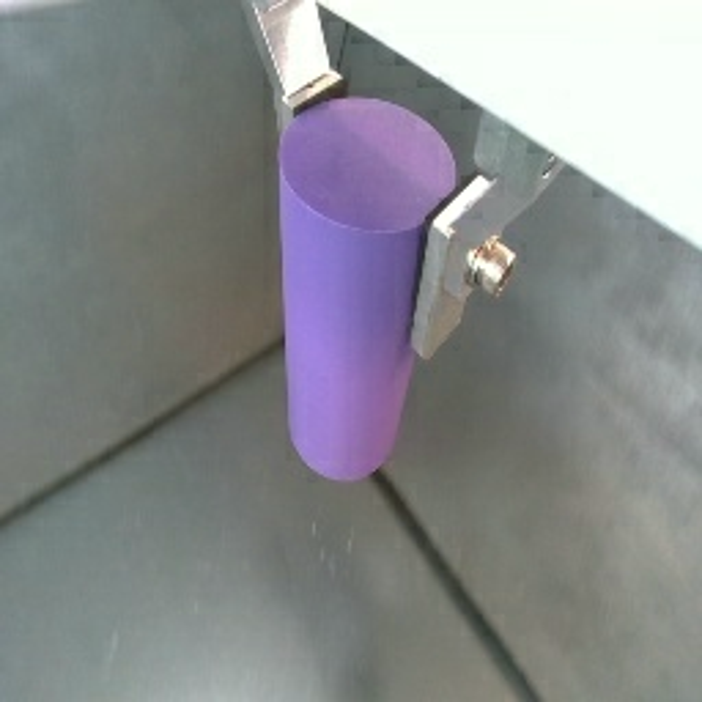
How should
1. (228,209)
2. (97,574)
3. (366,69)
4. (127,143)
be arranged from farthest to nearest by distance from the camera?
(366,69) → (228,209) → (127,143) → (97,574)

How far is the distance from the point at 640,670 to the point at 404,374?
0.17m

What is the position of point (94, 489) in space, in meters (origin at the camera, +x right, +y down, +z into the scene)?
(-0.164, 0.067, 0.282)

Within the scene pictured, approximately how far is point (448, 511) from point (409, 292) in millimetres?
169

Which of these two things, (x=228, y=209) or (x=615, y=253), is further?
(x=228, y=209)

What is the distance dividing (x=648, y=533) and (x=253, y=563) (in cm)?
21.8

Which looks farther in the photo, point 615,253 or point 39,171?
point 39,171

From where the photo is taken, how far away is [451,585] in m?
0.27

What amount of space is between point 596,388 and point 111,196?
1.015ft

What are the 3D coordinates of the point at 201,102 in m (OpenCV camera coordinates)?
(-0.101, -0.135, 0.306)

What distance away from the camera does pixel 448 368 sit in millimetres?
277

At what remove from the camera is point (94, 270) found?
0.914ft

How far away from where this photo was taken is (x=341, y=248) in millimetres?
116

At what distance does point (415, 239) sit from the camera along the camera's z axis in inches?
4.59

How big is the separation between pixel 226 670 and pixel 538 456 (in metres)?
0.20

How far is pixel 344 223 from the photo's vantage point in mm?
112

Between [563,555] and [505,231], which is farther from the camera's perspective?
[505,231]

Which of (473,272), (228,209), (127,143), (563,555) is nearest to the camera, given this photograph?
(473,272)

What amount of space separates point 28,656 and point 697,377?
0.37 metres

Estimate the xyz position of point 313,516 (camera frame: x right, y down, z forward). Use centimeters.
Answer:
(-1.9, 8.1, 28.3)

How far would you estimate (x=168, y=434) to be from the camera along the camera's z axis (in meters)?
0.31

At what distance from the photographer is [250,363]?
13.45 inches

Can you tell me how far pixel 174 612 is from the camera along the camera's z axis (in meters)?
0.25
